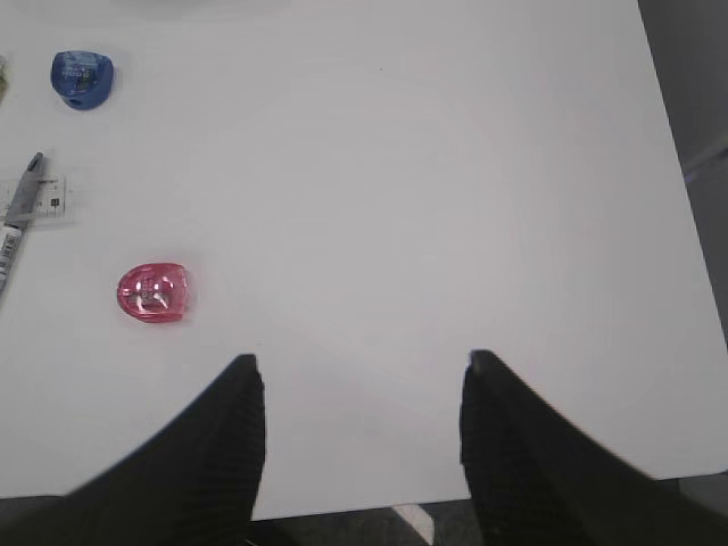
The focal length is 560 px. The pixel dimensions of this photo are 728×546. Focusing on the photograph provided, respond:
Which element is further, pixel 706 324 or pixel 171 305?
pixel 706 324

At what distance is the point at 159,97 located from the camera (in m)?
0.41

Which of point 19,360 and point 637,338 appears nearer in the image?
point 19,360

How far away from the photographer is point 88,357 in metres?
0.36

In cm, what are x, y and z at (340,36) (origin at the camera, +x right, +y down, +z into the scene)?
(-2.0, -16.7, 43.7)

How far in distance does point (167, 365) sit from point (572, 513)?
334 millimetres

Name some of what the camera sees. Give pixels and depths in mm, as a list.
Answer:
- pink sharpener [154,294]: 355 mm

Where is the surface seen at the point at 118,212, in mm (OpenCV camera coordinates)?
(-169, -27, 385)

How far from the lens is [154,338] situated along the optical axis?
1.192 feet

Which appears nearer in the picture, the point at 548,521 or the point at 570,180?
the point at 548,521

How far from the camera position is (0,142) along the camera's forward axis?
0.39 meters

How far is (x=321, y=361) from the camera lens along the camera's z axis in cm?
36.7

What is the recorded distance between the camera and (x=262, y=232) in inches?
15.29

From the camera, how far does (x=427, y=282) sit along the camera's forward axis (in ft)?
1.27

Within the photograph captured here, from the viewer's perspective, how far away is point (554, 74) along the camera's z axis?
0.44m

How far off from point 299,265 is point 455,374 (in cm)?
12.8

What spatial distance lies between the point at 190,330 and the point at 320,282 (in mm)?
90

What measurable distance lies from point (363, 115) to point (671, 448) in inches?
12.29
